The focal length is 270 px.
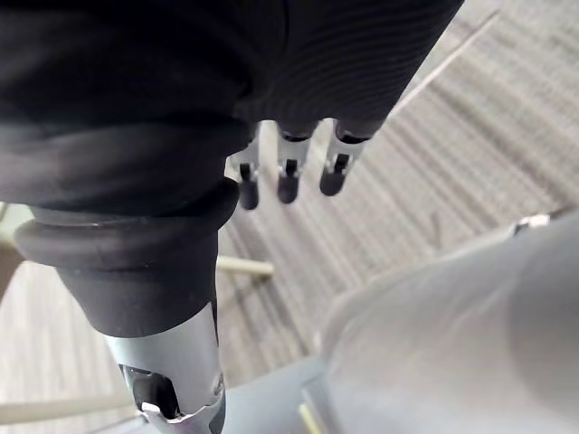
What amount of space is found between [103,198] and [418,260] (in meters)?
0.435

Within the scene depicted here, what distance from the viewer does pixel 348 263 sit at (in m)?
0.480

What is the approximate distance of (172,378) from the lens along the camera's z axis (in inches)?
2.77

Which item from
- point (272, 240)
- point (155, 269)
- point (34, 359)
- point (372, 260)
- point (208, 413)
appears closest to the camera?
point (155, 269)

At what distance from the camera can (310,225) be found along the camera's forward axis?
0.541 m

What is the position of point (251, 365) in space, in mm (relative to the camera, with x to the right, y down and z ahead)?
(-67, 299, 592)

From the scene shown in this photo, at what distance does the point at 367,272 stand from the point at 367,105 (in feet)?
1.316

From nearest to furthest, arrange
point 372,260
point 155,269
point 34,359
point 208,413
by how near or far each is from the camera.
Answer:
point 155,269
point 208,413
point 372,260
point 34,359

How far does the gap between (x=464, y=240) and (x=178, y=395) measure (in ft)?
1.350

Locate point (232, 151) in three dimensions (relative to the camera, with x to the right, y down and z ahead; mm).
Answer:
(-11, -17, 61)

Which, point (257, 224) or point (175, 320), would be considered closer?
point (175, 320)

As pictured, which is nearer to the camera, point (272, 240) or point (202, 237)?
point (202, 237)

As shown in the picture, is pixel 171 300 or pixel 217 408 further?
pixel 217 408

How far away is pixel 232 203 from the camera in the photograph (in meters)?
0.067

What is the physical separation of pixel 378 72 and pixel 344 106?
0.051 feet

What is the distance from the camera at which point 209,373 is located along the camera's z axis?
80mm

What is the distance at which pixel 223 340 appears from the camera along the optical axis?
2.163ft

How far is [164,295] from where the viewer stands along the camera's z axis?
60 millimetres

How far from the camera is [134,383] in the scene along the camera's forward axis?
6.9cm

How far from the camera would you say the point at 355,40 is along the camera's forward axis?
0.196 ft

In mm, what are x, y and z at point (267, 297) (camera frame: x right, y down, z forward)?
(-31, 149, 587)
